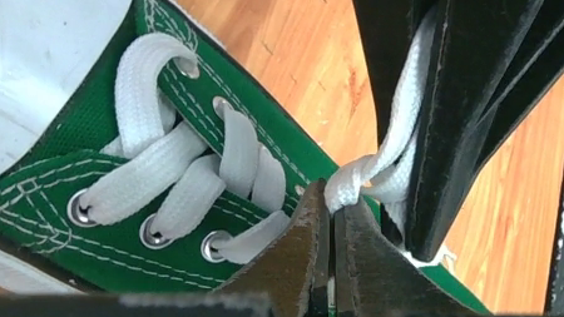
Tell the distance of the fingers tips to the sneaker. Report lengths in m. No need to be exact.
0.07 metres

